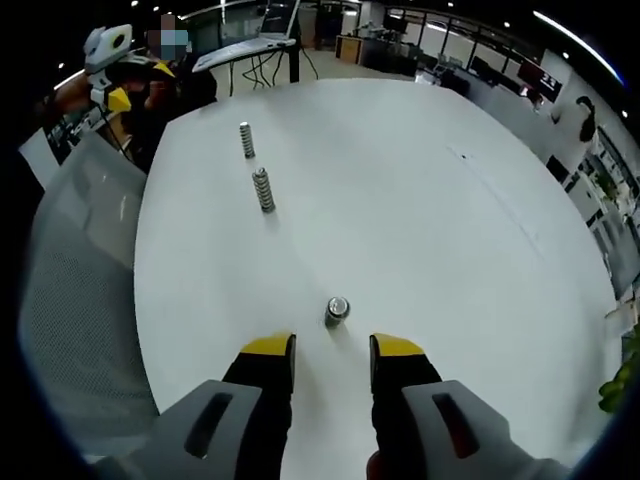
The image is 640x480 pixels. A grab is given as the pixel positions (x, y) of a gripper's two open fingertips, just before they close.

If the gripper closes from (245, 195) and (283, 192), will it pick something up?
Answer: Yes

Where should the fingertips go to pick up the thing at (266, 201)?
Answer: [[255, 211], [273, 176]]

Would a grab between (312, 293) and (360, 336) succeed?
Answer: Yes

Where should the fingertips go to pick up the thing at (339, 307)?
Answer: [[313, 307], [356, 325]]

